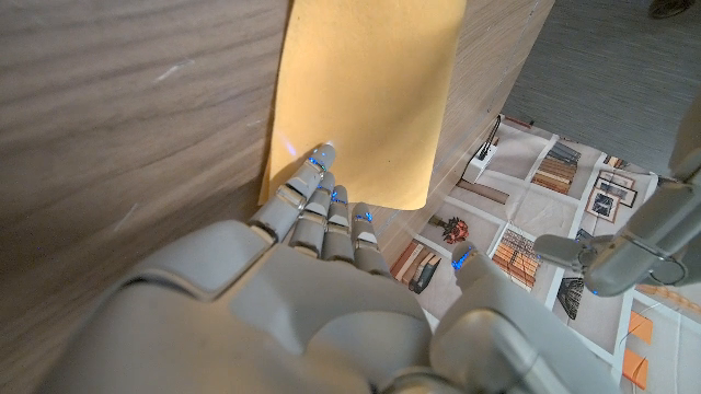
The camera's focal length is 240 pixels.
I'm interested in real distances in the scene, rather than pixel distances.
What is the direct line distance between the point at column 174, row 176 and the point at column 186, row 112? 0.022m
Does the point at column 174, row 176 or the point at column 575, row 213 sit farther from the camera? the point at column 575, row 213
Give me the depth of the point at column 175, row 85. 0.076m
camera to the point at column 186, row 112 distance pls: 0.081m
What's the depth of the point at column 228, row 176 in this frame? 0.104m
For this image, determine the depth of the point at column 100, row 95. 0.064m
